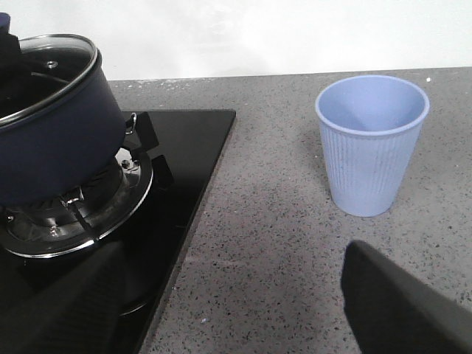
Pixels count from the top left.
If this photo were rotated 180 degrees, which side would the pot @ 63,128 be on, right or left?
[A] right
[B] left
[A] right
To hold on to the light blue ribbed cup @ 372,114 for as long as possible while panning, which way should the camera go, left or right?
[A] right
[B] left
[A] right
